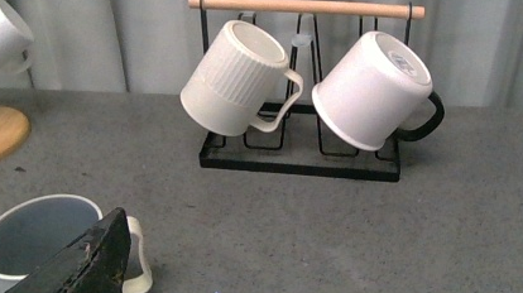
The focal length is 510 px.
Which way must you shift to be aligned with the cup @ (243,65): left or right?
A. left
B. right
A. left
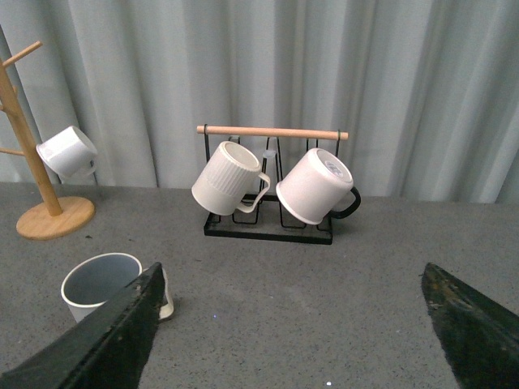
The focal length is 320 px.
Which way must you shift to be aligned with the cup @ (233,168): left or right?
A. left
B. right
A. left
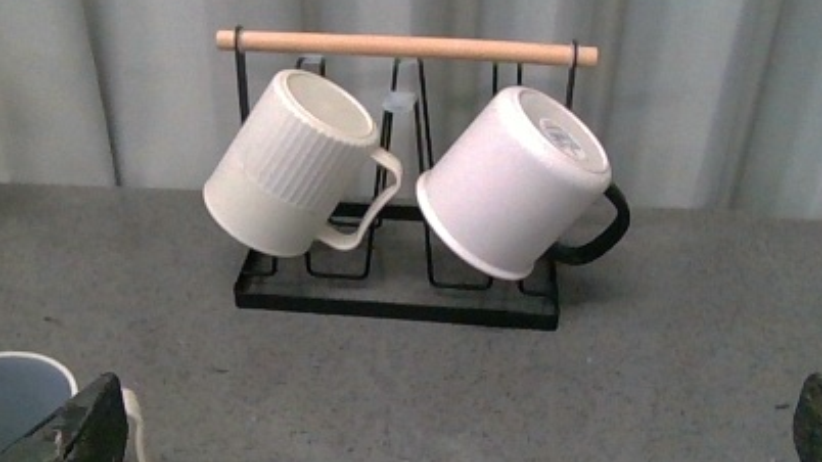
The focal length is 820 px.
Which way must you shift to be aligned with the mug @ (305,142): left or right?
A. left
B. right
A. left
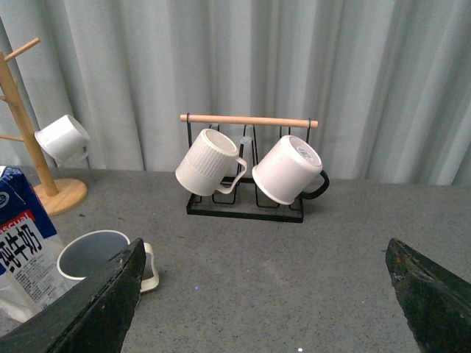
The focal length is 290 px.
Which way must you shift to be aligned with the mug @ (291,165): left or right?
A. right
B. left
A. right
